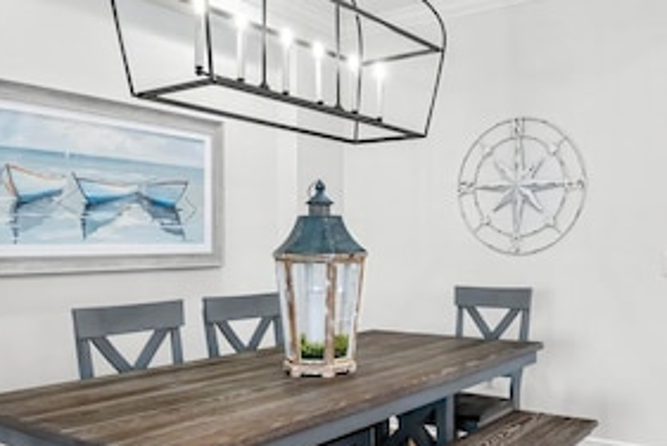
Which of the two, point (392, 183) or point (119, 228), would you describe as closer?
point (119, 228)

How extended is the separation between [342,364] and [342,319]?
6.4 inches

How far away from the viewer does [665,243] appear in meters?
3.44

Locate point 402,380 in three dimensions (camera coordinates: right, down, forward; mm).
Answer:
(238, 531, 2244)

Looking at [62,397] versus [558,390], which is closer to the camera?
[62,397]

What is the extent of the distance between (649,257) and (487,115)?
50.9 inches

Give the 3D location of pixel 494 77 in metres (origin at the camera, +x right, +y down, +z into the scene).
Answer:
(1.00, -0.88, 4.11)

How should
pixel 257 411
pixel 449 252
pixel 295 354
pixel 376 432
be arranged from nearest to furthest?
1. pixel 257 411
2. pixel 295 354
3. pixel 376 432
4. pixel 449 252

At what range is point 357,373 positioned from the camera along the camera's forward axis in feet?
7.90

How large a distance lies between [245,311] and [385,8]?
2.40m

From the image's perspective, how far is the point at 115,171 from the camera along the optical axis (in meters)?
3.54

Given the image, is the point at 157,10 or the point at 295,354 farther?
the point at 157,10

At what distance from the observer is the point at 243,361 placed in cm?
271

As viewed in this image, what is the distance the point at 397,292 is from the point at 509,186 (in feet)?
3.43

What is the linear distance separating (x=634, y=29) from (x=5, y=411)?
3.38 metres

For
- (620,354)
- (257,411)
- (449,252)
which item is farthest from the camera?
(449,252)

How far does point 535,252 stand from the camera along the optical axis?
3.89 meters

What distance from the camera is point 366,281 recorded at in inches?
184

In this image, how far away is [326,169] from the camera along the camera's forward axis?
187 inches

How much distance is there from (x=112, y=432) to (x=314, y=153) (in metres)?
3.12

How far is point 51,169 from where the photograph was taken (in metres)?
3.29

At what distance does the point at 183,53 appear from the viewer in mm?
4051

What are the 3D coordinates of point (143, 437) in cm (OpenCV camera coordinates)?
(-45, 52, 168)
